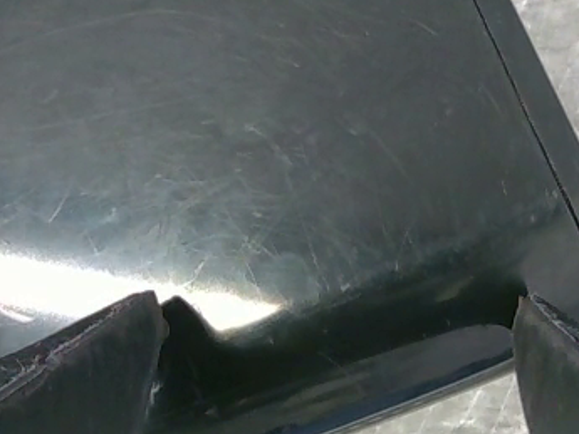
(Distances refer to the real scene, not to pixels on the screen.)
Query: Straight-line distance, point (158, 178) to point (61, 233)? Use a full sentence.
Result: The Euclidean distance from point (158, 178) to point (61, 233) measures 27 mm.
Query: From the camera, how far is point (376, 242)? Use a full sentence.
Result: As far as I can tell, point (376, 242) is 149 mm from the camera.
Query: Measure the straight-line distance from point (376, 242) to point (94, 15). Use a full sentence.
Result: Measured point to point, point (376, 242) and point (94, 15) are 93 mm apart.
